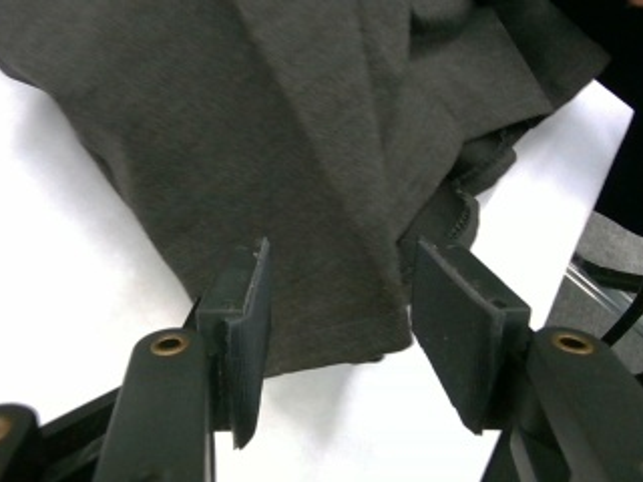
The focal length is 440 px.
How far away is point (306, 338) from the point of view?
0.566ft

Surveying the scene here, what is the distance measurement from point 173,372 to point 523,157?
0.306m

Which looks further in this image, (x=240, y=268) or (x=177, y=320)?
(x=177, y=320)

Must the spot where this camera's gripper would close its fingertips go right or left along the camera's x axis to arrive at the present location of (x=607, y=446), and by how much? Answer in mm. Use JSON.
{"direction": "right", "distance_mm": 27}

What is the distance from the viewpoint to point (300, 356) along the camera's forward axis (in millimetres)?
173

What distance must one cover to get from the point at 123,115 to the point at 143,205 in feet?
0.116

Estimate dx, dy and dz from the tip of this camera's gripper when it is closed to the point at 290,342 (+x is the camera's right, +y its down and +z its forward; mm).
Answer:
(-18, 33, 60)

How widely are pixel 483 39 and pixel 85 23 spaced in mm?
235

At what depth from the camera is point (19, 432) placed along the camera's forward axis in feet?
0.170

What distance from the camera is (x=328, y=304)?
0.170 meters

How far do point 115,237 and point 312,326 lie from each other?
9.6cm

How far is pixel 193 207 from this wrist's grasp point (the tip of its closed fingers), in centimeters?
8.3

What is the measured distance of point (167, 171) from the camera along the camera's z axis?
169mm

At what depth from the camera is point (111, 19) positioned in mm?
163

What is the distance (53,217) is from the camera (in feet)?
0.604

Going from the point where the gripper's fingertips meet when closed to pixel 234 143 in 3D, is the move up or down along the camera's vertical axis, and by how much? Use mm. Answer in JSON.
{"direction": "up", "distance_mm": 45}

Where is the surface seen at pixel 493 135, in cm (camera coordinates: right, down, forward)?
(10.3, -6.4, 26.6)

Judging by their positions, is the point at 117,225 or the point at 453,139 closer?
the point at 117,225

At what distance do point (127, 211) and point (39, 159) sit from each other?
0.045 meters

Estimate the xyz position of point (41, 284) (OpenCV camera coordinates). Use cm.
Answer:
(-11.4, 1.8, 17.2)

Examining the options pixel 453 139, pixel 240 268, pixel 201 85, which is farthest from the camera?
pixel 453 139

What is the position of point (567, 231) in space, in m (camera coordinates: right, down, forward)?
(0.163, -0.006, 0.294)

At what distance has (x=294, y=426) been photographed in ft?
0.606

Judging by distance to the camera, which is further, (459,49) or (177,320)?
(459,49)

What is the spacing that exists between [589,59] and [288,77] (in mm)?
227

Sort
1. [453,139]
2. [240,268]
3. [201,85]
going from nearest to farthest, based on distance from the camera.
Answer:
[240,268], [201,85], [453,139]

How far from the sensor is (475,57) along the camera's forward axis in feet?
0.915
